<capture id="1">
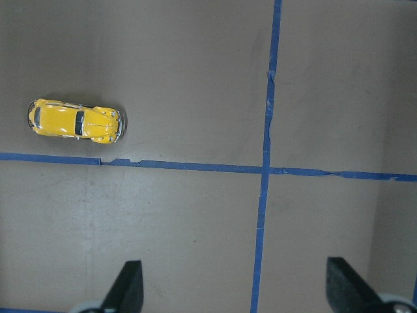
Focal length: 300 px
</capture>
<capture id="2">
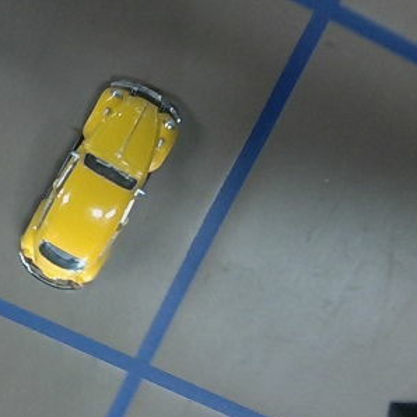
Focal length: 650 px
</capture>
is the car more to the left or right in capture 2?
left
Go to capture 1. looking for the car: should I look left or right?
left
